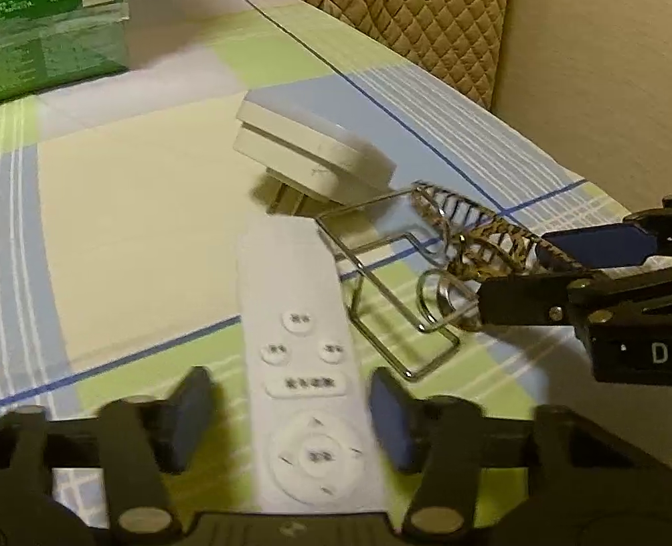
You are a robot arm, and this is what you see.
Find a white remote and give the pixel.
column 298, row 300
